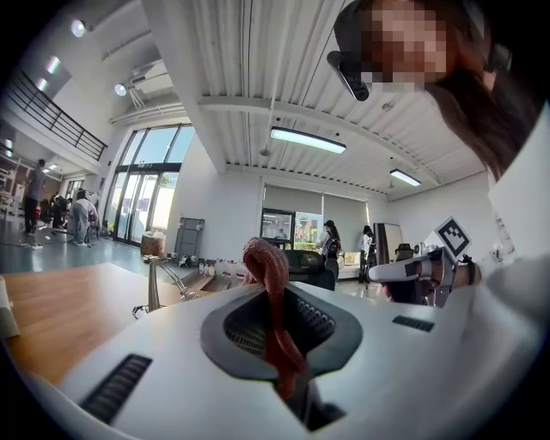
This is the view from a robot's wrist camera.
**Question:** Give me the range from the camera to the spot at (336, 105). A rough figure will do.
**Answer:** about 4 ft

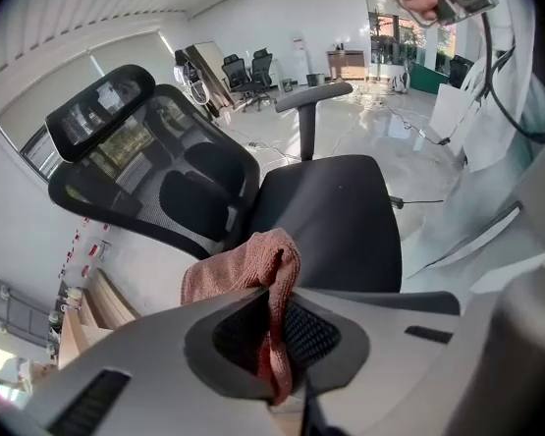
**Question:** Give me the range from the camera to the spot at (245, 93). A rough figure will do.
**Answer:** about 10 ft

